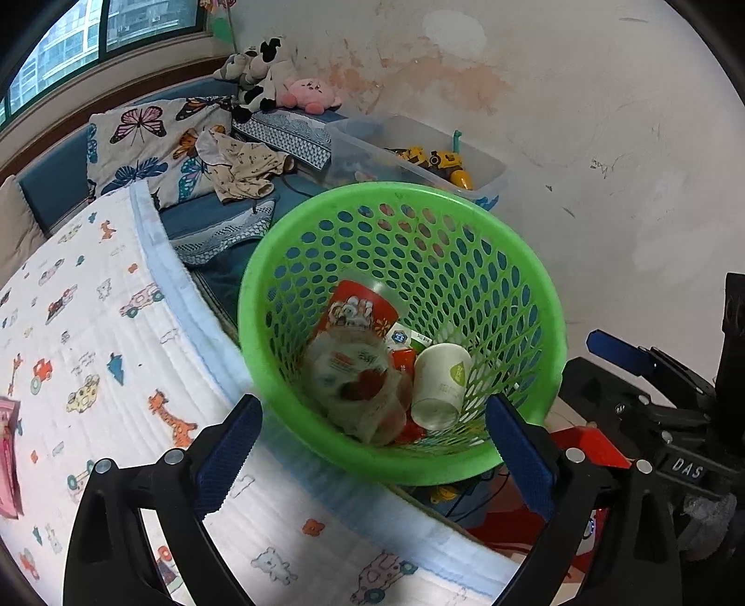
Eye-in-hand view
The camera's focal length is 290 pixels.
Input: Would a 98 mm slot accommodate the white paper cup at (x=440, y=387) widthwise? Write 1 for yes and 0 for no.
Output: 1
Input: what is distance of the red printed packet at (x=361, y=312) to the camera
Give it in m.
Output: 0.285 m.
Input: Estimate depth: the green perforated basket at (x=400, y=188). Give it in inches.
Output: 10.7 in.
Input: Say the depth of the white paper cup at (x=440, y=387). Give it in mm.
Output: 281 mm.
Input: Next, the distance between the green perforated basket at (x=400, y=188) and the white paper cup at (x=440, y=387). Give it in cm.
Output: 20.7 cm.
